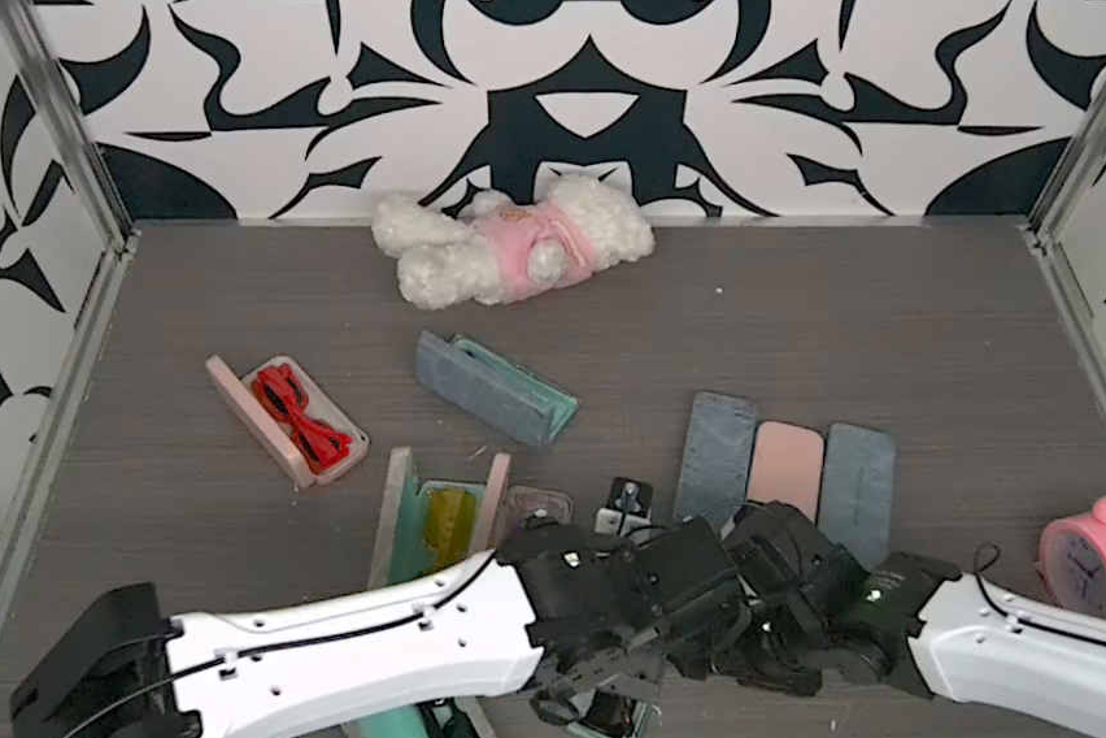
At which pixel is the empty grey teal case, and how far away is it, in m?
(474, 376), 0.991 m
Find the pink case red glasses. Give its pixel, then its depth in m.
(314, 441), 1.007 m
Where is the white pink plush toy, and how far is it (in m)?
(499, 246), 1.079 m
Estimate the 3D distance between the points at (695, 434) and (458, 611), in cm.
54.2
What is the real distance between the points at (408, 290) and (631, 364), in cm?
26.4
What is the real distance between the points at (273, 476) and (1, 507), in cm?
29.7
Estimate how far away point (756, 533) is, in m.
0.68
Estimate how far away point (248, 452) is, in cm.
101.3
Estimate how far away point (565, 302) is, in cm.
113.5
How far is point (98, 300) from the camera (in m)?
1.22
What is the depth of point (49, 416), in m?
1.11
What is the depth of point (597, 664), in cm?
52.2
